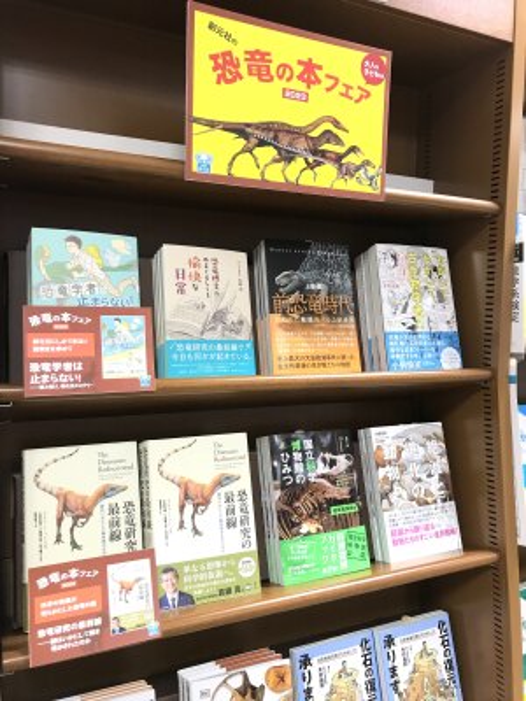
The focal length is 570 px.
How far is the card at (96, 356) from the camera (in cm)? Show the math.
Endpoints: (23, 352), (154, 352)
Actual size ≈ 15.6 cm
Apparent size = 154 − 23 = 131 px
Depth = focal length × actual size ÷ apparent size = 570 × 15.6 ÷ 131 = 67.9 cm
